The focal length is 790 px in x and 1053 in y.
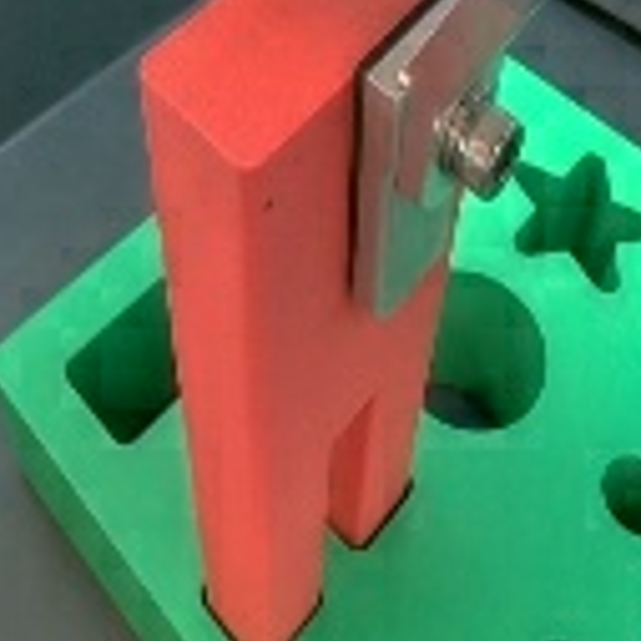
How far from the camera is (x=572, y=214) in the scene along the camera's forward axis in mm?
327

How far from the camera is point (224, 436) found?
0.490ft

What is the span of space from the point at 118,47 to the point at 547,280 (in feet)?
0.82

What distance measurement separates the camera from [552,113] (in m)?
0.33

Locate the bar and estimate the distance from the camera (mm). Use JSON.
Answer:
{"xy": [275, 310], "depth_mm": 127}

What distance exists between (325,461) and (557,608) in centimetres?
9.1

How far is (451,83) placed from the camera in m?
0.11

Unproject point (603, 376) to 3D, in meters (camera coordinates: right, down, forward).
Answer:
(0.093, 0.014, 0.264)

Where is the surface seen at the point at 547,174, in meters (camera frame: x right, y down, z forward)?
(0.089, -0.043, 0.314)

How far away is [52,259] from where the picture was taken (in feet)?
1.14

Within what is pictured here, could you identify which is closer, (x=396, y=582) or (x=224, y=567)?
(x=224, y=567)

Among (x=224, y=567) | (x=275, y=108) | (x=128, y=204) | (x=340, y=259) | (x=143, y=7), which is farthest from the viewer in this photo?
(x=143, y=7)

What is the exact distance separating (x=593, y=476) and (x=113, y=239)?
0.22 m

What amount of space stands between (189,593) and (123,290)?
0.09 metres

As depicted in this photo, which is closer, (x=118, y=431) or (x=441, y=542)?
(x=441, y=542)

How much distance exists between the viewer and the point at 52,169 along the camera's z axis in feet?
1.23

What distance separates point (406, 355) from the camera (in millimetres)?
180

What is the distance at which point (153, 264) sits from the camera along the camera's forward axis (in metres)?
0.28
